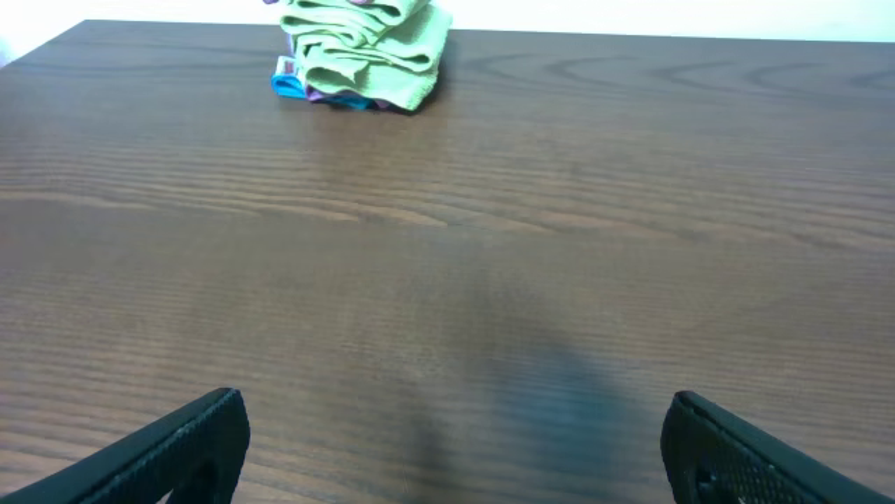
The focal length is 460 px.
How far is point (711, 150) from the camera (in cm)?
38.2
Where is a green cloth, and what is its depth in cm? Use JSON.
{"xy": [386, 70], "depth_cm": 39.5}
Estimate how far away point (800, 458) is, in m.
0.066
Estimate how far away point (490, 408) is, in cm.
23.0
